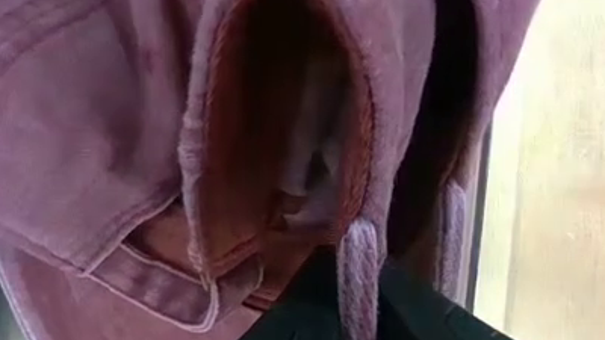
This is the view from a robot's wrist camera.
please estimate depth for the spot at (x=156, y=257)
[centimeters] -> 16.2
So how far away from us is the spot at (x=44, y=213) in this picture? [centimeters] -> 14.2
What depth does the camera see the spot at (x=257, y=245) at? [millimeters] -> 141
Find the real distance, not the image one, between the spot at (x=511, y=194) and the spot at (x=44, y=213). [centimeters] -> 17.6
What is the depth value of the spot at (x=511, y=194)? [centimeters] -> 20.7
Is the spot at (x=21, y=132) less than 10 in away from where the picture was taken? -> yep
